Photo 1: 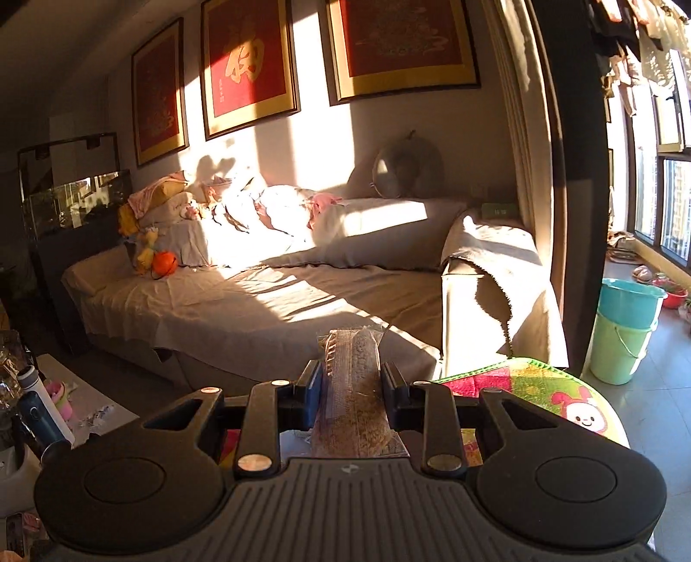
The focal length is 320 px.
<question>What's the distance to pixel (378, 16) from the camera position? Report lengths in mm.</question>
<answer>1122</answer>
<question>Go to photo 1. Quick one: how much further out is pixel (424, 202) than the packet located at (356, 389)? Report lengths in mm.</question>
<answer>1123</answer>
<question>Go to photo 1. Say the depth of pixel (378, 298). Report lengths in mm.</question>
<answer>1051</answer>
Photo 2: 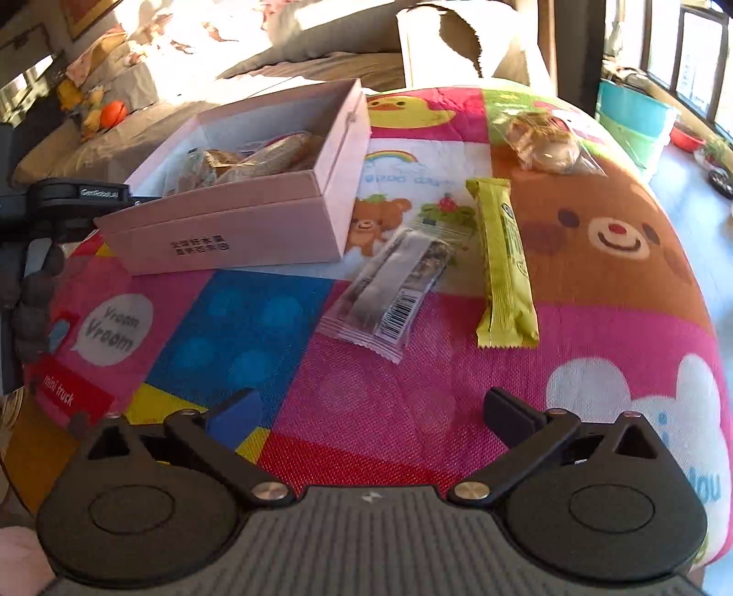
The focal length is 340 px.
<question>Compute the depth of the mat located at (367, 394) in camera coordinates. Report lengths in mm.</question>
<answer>162</answer>
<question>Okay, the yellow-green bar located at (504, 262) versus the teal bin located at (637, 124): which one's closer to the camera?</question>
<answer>yellow-green bar</answer>
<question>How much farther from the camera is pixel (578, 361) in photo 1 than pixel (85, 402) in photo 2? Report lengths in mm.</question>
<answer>971</answer>
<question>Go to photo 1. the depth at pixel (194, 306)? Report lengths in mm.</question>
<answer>1207</answer>
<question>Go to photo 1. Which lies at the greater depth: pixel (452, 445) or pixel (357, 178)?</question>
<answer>pixel (357, 178)</answer>
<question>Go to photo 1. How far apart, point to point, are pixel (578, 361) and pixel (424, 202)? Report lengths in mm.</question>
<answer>979</answer>
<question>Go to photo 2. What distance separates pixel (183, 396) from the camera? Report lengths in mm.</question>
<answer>169</answer>
